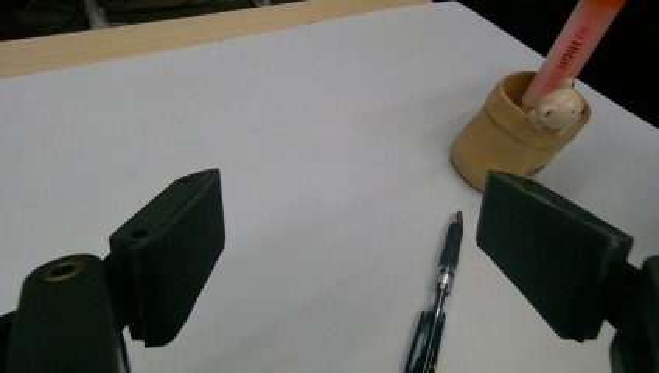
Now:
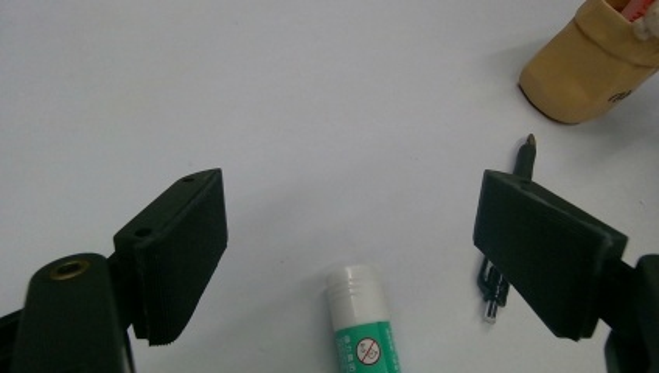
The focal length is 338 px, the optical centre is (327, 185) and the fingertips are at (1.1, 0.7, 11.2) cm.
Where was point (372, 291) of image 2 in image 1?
out of view
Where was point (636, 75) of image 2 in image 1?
[542, 155]
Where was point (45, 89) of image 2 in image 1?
out of view
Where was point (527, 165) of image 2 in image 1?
[453, 246]
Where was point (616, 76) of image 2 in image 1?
[525, 157]
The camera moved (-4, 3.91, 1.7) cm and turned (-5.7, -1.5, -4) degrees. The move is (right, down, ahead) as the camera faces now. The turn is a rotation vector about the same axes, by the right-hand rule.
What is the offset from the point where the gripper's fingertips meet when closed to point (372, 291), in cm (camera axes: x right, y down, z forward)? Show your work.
Match in image 1: out of view, so can't triangulate
Depth by eye: about 15.0 cm
Right of the camera = (x - centre x) * depth / focal length = (372 - 327) * 15.0 / 338 = 2.0 cm
Down from the camera = (y - centre y) * depth / focal length = (291 - 185) * 15.0 / 338 = 4.7 cm
Offset = (right, down, depth) - fingertips = (2.0, 4.7, 15.0) - (1.1, 0.7, 11.2) = (0.9, 4.0, 3.8) cm
Between the fingers? no
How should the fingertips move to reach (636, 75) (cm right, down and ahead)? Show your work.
Match in image 1: (542, 155)
Lens distortion: small
With the camera's turn undone = (542, 155) rotated by (5.7, 1.5, 4) degrees = (560, 136)
Parallax in x = 560 - 636 = -76 px
Pixels from centre = 560 - 327 = 233 px
Depth = (focal length * move right - pixels from centre * move ahead) / parallax = (338 * (-4) - 233 * 1.7) / (-76) = (-1352 - 396.1) / (-76) = -1748.1 / (-76) = 23.0 cm
Right of the camera: about 21.2 cm
Down from the camera: about -7.6 cm
Offset = (right, down, depth) - fingertips = (21.2, -7.6, 23.0) - (1.1, 0.7, 11.2) = (20.1, -8.3, 11.8) cm
Between the fingers? no
